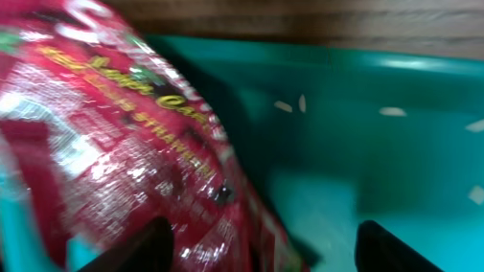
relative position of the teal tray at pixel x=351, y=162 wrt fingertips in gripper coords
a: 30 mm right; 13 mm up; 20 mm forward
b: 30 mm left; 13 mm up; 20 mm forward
a: 30 mm right; 13 mm up; 20 mm forward
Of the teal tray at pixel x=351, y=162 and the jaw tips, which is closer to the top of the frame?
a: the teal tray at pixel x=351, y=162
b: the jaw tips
a: the teal tray at pixel x=351, y=162
